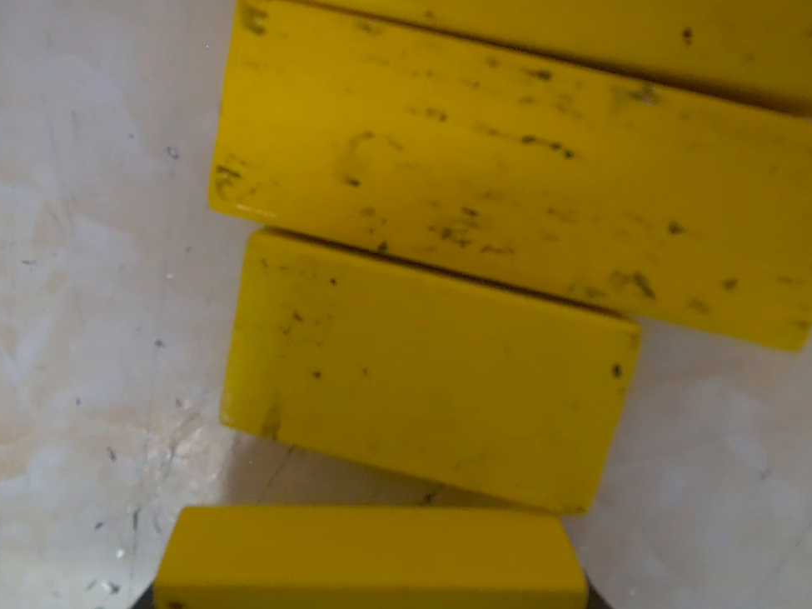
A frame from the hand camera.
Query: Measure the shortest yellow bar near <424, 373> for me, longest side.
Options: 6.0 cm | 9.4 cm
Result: 6.0 cm
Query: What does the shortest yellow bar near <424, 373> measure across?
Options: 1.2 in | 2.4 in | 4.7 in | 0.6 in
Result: 1.2 in
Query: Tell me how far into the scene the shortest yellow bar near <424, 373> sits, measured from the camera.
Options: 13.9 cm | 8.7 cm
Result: 8.7 cm
